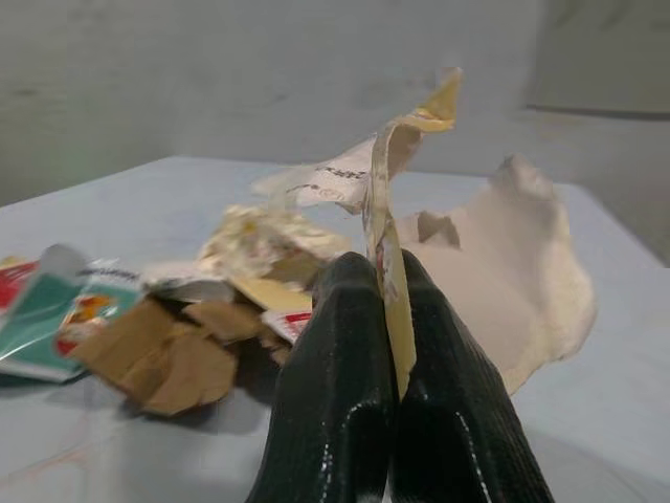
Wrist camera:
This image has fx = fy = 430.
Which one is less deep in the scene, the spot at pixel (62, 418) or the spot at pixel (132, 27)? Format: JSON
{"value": "spot at pixel (62, 418)"}
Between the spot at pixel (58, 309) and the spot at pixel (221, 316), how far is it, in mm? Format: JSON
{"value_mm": 107}
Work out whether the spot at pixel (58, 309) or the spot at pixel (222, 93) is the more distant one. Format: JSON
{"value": "spot at pixel (222, 93)"}
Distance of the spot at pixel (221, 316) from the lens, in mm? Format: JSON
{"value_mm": 247}
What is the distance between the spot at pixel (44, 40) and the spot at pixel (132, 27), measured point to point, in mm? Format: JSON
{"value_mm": 197}
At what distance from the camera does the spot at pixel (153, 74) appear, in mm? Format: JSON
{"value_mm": 866}
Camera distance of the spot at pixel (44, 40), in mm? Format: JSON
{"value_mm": 879}
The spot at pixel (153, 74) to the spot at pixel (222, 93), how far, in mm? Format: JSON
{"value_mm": 146}
